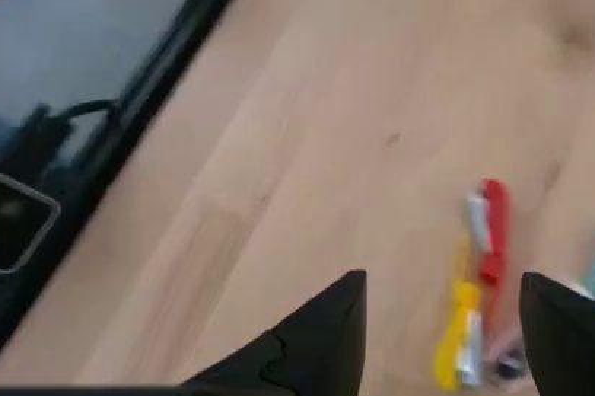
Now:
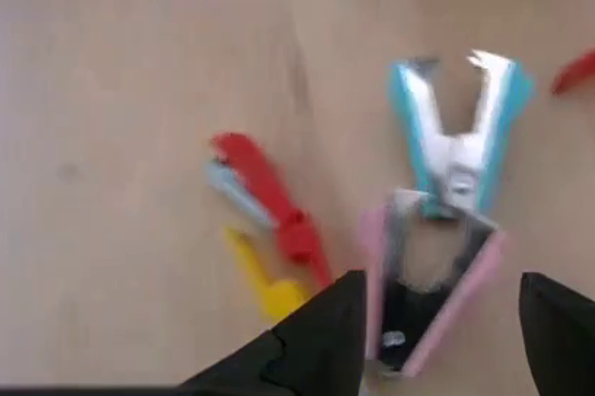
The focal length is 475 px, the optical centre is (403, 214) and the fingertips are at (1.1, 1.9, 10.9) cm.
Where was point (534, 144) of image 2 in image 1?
out of view
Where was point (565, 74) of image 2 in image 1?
out of view
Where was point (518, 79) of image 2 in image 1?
out of view
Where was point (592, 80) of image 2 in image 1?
out of view
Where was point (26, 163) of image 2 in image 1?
[370, 123]
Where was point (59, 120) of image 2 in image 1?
[402, 109]
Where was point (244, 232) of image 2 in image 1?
[466, 241]
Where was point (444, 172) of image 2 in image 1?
out of view
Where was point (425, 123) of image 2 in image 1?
out of view
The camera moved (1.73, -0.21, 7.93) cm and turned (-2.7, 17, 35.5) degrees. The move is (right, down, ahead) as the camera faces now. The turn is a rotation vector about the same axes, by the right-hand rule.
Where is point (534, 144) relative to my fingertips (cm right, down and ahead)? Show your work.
In image 1: out of view, so can't triangulate
Depth ≈ 17.0 cm
Right of the camera = (x - centre x) × depth / focal length = (534 - 403) × 17.0 / 475 = 4.7 cm
Down from the camera = (y - centre y) × depth / focal length = (144 - 214) × 17.0 / 475 = -2.5 cm
From the fingertips = (right, down, depth) - fingertips = (4.7, -2.5, 17.0) - (1.1, 1.9, 10.9) = (3.6, -4.4, 6.1) cm
Between the fingers? no
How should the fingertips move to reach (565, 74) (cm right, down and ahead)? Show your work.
In image 1: out of view, so can't triangulate
Depth ≈ 16.8 cm
Right of the camera = (x - centre x) × depth / focal length = (565 - 403) × 16.8 / 475 = 5.7 cm
Down from the camera = (y - centre y) × depth / focal length = (74 - 214) × 16.8 / 475 = -5.0 cm
From the fingertips = (right, down, depth) - fingertips = (5.7, -5.0, 16.8) - (1.1, 1.9, 10.9) = (4.6, -6.9, 5.9) cm
Between the fingers? no
